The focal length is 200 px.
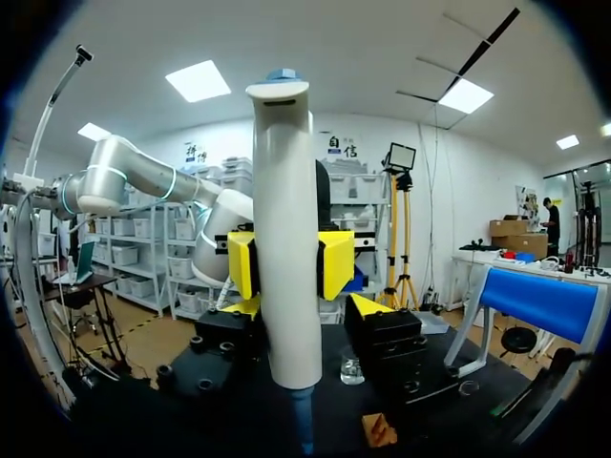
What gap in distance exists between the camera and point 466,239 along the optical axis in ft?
7.56

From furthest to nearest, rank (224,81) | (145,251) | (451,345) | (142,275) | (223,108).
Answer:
(145,251) → (223,108) → (142,275) → (224,81) → (451,345)

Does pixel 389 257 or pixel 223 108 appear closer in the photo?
pixel 389 257

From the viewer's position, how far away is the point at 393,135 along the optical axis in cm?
237.4

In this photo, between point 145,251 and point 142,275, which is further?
point 145,251

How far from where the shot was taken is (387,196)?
5.840ft

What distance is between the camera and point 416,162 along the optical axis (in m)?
2.35

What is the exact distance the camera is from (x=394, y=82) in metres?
1.63

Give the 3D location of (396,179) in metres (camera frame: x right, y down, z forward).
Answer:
(0.938, -0.468, 2.003)

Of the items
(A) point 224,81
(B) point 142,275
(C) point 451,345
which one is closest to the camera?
(C) point 451,345

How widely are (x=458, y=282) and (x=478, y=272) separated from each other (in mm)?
476

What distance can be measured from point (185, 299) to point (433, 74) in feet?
11.86

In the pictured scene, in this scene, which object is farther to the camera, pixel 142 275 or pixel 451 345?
pixel 142 275

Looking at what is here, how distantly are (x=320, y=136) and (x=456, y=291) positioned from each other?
285.5cm

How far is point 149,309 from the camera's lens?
1.86 metres

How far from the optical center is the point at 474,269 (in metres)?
2.21

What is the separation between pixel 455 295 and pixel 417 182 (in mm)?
1705

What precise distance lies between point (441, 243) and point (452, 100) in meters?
1.90

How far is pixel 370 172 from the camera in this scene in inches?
92.42

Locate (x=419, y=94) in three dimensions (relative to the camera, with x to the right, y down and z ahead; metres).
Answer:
(1.286, -1.503, 1.746)

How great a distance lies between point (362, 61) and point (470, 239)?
2.76 metres

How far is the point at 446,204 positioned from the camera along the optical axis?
2.33 m

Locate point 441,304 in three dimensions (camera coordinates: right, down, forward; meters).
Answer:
(1.873, 1.163, 2.244)
